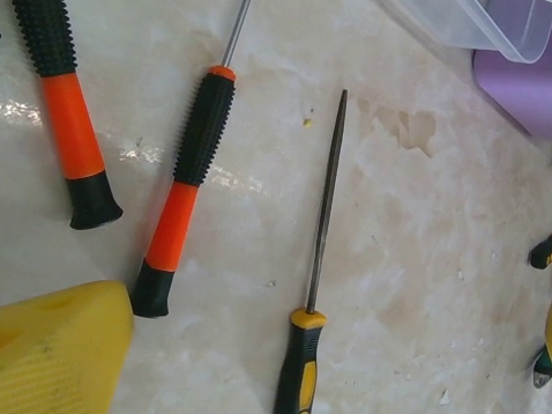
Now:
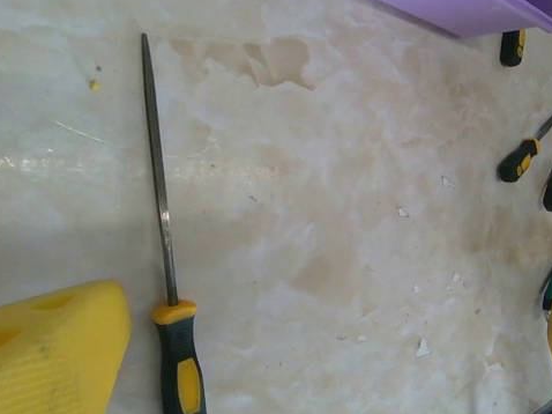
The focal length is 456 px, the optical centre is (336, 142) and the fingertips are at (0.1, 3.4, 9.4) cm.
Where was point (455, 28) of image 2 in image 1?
[533, 129]
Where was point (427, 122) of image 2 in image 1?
[494, 202]
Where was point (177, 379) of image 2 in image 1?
[302, 377]
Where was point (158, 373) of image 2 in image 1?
[280, 367]
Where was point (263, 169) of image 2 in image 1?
[385, 215]
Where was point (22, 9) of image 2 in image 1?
[282, 55]
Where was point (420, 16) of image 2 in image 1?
[513, 115]
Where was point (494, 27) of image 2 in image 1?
out of view
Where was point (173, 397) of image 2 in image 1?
[295, 390]
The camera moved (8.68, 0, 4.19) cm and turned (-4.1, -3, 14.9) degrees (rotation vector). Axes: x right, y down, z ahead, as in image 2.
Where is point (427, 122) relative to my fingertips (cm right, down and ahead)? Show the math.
In image 1: (494, 202)
Lens distortion: small
Corrected for the turn = (494, 202) rotated by (4.1, 3, -14.9) degrees = (527, 124)
Shift in x = 527 - 427 = 100 px
Pixels from centre = 527 - 336 = 191 px
Depth = (focal length · move right - pixels from centre · move ahead) / shift = (456 · 8.68 - 191 · 4.19) / 100 = (3958.08 - 800.29) / 100 = 3157.79 / 100 = 31.6 cm
Right of the camera = (x - centre x) · depth / focal length = (427 - 336) · 31.6 / 456 = 6.3 cm
Down from the camera = (y - centre y) · depth / focal length = (122 - 142) · 31.6 / 456 = -1.4 cm
Offset = (right, down, depth) - fingertips = (6.3, -1.4, 31.6) - (0.1, 3.4, 9.4) = (6.2, -4.8, 22.2) cm
Between the fingers? no
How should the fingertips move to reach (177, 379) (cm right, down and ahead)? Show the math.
In image 1: (302, 377)
Lens distortion: small
Corrected for the turn = (302, 377) rotated by (4.1, 3, -14.9) degrees = (382, 335)
Shift in x = 382 - 177 = 205 px
Pixels from centre = 382 - 336 = 46 px
Depth = (focal length · move right - pixels from centre · move ahead) / shift = (456 · 8.68 - 46 · 4.19) / 205 = (3958.08 - 192.74) / 205 = 3765.34 / 205 = 18.4 cm
Right of the camera ≈ -6.5 cm
Down from the camera ≈ 9.7 cm
Offset = (right, down, depth) - fingertips = (-6.5, 9.7, 18.4) - (0.1, 3.4, 9.4) = (-6.6, 6.3, 9.0) cm
Between the fingers? no
